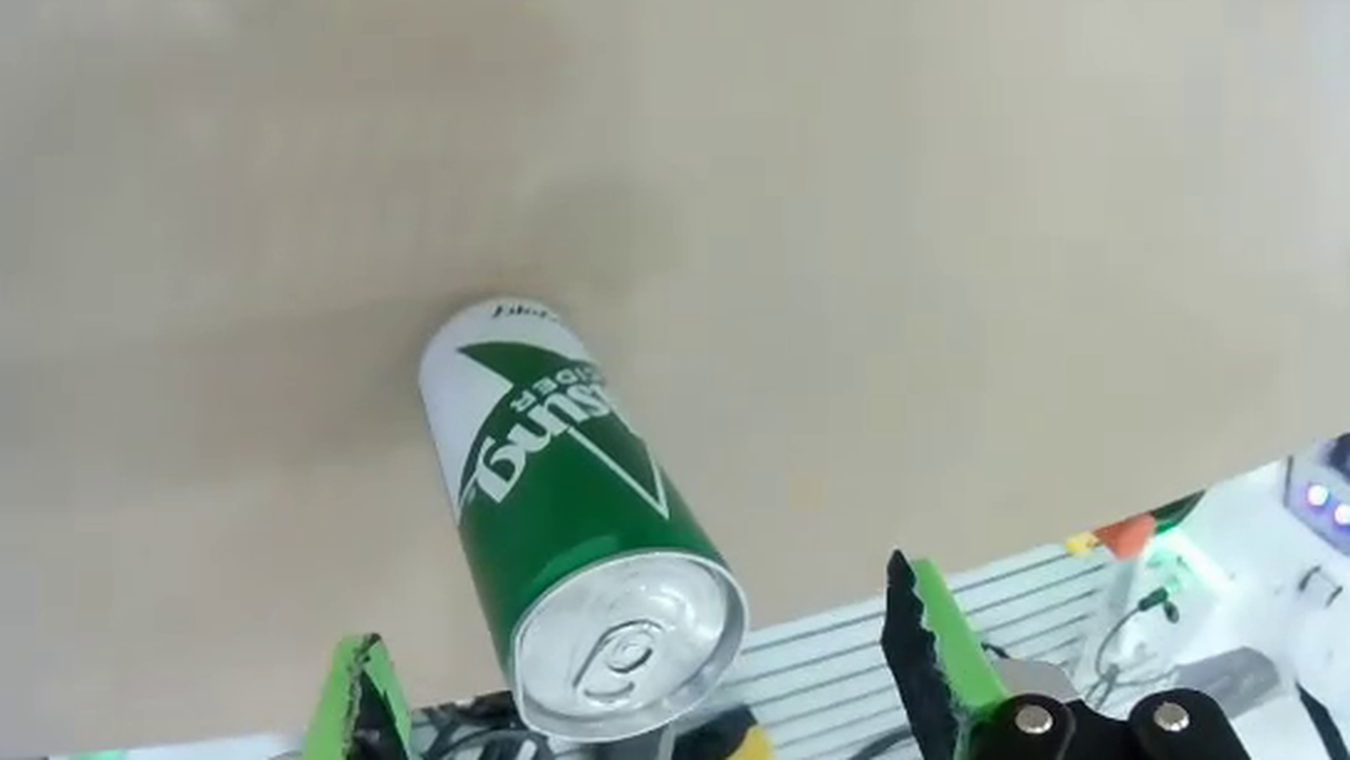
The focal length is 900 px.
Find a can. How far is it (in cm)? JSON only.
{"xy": [610, 600], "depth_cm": 16.4}
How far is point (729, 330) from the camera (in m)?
0.311
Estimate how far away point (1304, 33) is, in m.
0.355
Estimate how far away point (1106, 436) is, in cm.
42.1
